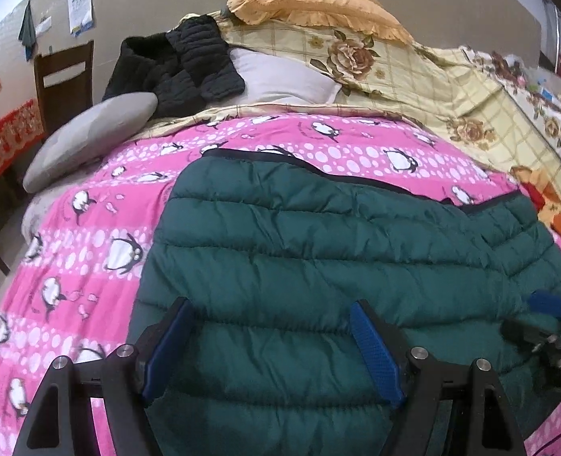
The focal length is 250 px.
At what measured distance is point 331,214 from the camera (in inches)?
6.47

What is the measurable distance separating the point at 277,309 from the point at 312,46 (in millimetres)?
907

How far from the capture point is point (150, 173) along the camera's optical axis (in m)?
0.35

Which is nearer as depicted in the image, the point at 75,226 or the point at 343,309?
the point at 343,309

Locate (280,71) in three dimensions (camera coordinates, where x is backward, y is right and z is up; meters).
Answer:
(-0.653, 0.006, 0.481)

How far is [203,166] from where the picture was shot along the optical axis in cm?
18.2

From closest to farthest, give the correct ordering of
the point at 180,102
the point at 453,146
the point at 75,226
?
the point at 75,226 → the point at 453,146 → the point at 180,102

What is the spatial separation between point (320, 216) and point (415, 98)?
0.93 m

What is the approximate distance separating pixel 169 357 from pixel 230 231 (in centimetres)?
8.2

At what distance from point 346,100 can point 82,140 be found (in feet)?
2.69

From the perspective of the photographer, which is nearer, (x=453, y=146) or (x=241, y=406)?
(x=241, y=406)

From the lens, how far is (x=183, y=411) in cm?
7.6

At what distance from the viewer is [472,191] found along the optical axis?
313 millimetres

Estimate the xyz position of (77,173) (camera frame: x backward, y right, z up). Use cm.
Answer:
(-44.7, -49.4, 14.5)

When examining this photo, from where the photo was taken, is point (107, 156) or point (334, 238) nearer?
point (334, 238)

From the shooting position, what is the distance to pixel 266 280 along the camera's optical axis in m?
0.12

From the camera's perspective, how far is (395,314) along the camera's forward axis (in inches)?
4.27

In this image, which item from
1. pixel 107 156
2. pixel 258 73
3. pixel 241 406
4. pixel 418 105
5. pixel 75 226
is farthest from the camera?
pixel 418 105

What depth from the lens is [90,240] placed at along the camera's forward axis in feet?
0.80

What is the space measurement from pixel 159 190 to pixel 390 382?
1.010ft

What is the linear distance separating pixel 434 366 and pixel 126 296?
0.26 meters

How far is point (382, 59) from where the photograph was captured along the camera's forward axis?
0.71 m

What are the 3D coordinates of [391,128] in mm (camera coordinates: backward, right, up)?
(-403, 208, 188)
